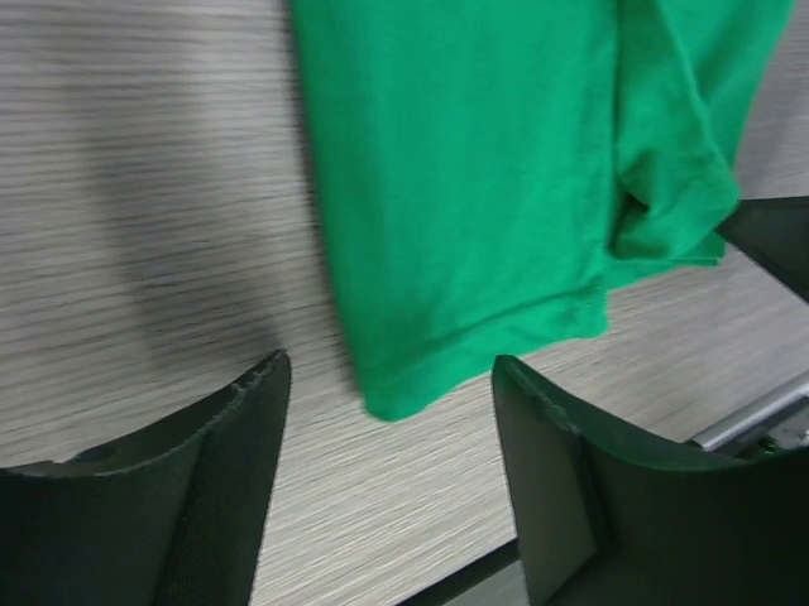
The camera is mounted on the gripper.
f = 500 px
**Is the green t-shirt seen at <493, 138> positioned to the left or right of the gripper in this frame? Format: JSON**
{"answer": "right"}

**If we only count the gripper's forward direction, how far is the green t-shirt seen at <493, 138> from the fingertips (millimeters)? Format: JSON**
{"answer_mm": 59}

